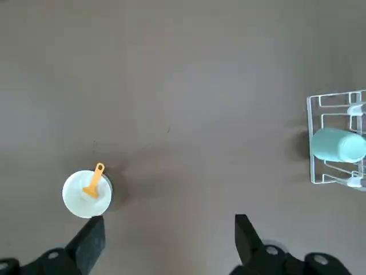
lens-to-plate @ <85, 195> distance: 566 millimetres
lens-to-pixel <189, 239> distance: 594 millimetres
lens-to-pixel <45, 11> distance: 543 millimetres
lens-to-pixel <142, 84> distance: 560 millimetres
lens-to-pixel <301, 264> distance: 93 millimetres
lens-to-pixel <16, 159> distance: 574 millimetres
